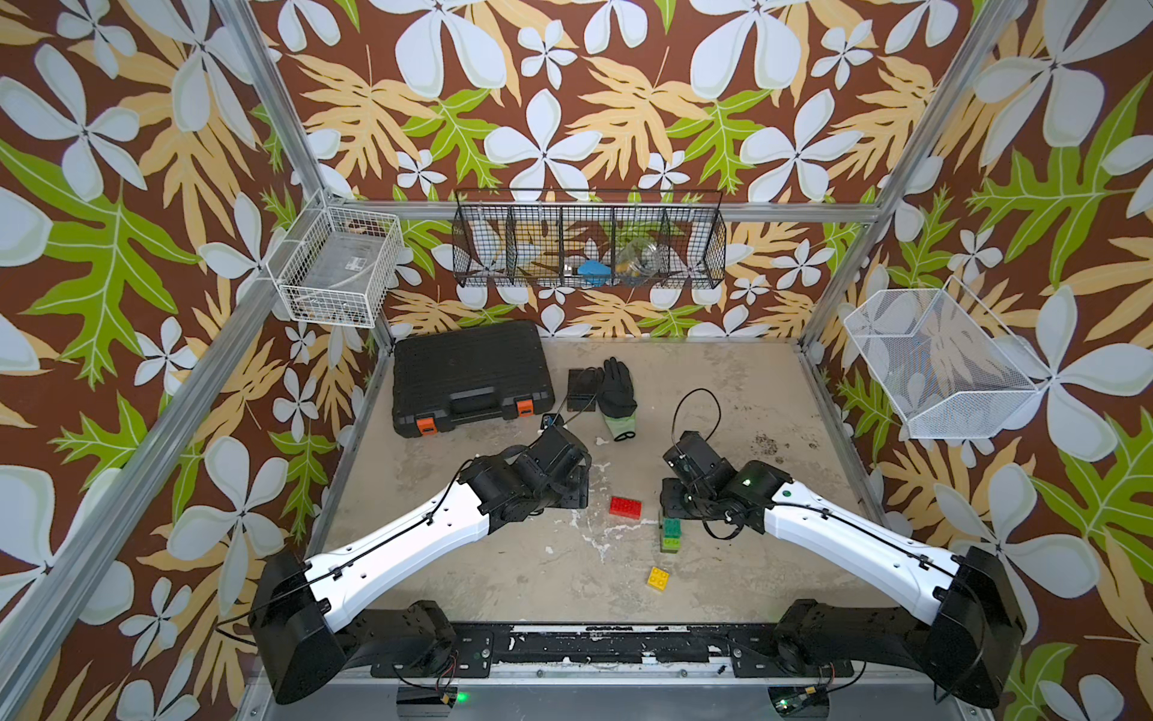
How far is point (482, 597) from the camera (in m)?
0.82
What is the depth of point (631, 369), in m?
1.15
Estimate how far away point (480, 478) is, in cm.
53.2
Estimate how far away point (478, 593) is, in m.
0.82
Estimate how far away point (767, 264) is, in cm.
107.7
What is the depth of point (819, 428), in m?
1.05
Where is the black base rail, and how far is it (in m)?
(738, 655), 0.752 m
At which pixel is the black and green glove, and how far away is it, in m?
(617, 402), 1.079 m
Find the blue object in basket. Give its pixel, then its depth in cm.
(597, 274), 95.4 cm
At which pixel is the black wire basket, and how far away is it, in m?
(522, 237), 0.987 m
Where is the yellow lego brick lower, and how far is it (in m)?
(659, 579), 0.819 m
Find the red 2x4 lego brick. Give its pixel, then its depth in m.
(633, 509), 0.897 m
